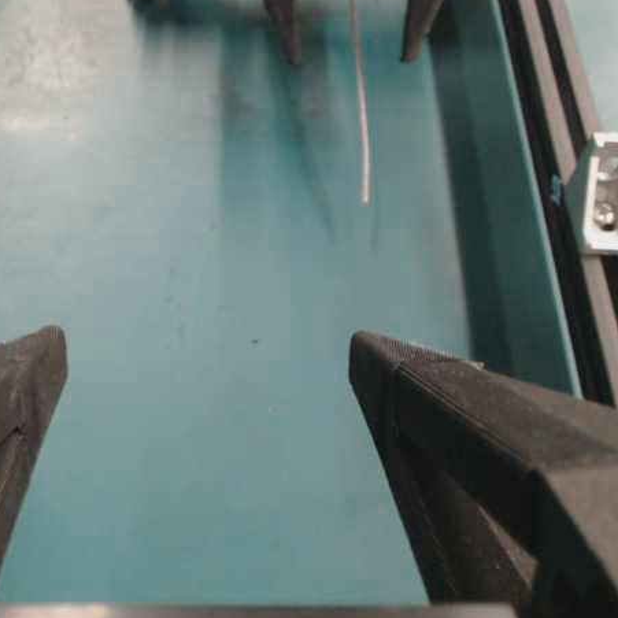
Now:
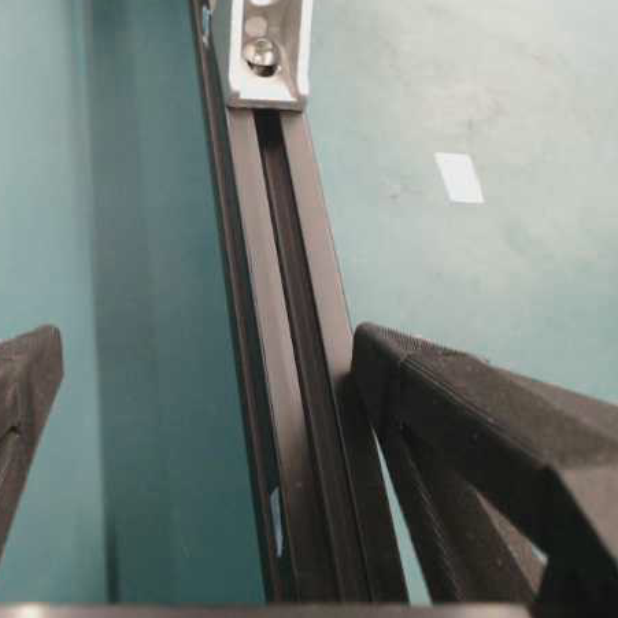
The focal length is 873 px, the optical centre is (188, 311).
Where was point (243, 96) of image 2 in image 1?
[594, 246]
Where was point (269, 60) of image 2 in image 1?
[610, 219]
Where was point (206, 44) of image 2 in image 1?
[556, 202]
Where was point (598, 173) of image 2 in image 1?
out of view
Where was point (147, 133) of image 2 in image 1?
[500, 261]
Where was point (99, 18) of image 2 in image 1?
[456, 170]
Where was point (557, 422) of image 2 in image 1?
on the gripper
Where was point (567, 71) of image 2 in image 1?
out of view
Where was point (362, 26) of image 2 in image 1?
out of view
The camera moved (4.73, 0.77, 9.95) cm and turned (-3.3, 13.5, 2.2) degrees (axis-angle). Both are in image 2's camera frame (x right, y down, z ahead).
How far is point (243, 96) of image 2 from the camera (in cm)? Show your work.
Same point in image 1: (594, 246)
Lens distortion: small
With the camera's turn undone = (594, 246) rotated by (3.3, -13.5, -2.2) degrees = (363, 191)
Parallax in x = 363 - 243 = 120 px
Pixels from centre = 363 - 188 = 175 px
Depth = (focal length * move right - pixels from centre * move ahead) / parallax = (873 * 4.73 - 175 * 9.95) / 120 = (4129.29 - 1741.25) / 120 = 2388.04 / 120 = 19.9 cm
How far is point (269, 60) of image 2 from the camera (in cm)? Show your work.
Same point in image 1: (610, 219)
Lens distortion: small
With the camera's turn undone = (610, 219) rotated by (3.3, -13.5, -2.2) degrees = (376, 166)
Parallax in x = 376 - 269 = 107 px
Pixels from centre = 376 - 188 = 188 px
Depth = (focal length * move right - pixels from centre * move ahead) / parallax = (873 * 4.73 - 188 * 9.95) / 107 = (4129.29 - 1870.6) / 107 = 2258.69 / 107 = 21.1 cm
